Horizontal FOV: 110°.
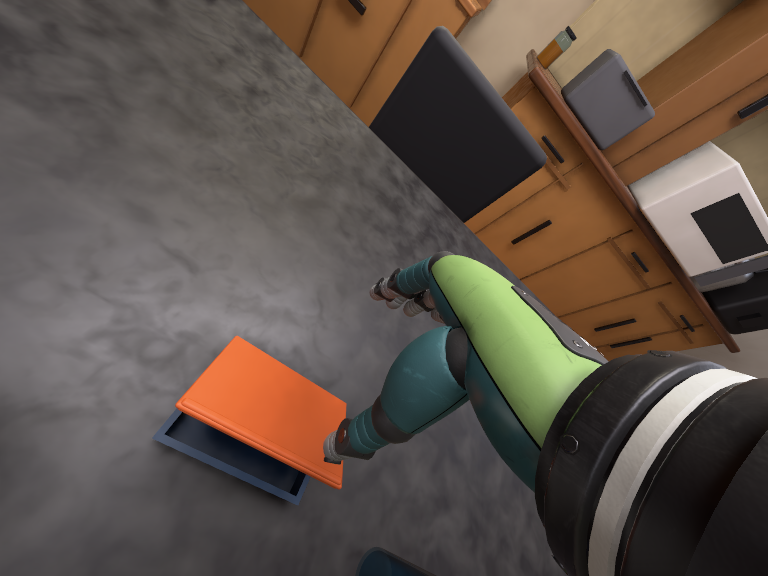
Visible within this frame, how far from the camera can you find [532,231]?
5.708ft

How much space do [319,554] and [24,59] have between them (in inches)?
21.96

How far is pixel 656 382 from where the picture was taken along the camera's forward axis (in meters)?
0.053

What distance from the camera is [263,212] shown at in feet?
1.178

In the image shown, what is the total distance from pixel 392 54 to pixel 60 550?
2.160m

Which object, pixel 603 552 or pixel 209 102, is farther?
pixel 209 102

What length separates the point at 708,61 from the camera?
3.849 ft

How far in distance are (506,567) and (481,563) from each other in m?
0.051

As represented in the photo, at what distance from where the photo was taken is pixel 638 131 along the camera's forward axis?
4.360 ft

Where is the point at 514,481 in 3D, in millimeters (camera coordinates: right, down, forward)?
(209, 309, 433)

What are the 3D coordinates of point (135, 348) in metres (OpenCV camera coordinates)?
(-0.213, 0.052, 0.232)

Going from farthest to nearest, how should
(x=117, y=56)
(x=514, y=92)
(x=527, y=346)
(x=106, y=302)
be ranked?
(x=514, y=92) → (x=117, y=56) → (x=106, y=302) → (x=527, y=346)

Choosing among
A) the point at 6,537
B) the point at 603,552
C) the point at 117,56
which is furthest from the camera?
the point at 117,56

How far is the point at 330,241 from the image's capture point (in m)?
0.407

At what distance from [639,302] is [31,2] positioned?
2.715 meters

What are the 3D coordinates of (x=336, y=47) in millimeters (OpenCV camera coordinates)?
(-297, -1506, 1697)

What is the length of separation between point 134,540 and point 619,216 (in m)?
2.128

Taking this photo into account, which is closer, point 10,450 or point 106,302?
point 10,450

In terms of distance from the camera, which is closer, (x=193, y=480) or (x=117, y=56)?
(x=193, y=480)

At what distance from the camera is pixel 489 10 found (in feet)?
5.369

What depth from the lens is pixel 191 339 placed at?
258 mm

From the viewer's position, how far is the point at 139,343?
235 mm
